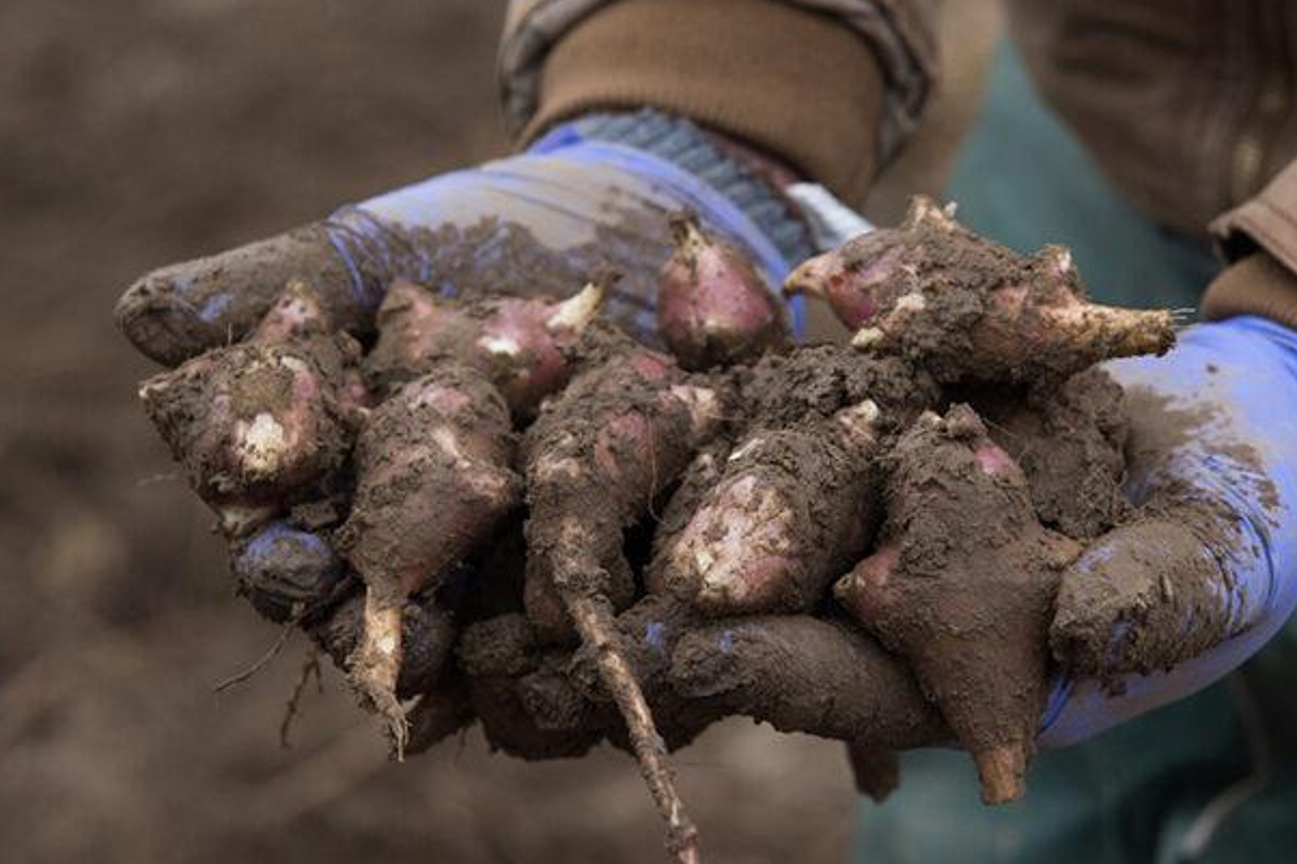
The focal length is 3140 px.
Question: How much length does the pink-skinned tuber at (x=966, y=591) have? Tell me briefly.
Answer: around 7.4 centimeters

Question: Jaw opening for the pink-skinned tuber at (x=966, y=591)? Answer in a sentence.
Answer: It's about 4.5 centimeters across.

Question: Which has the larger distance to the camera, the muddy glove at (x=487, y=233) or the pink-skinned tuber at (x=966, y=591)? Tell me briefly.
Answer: The muddy glove, I'd say.

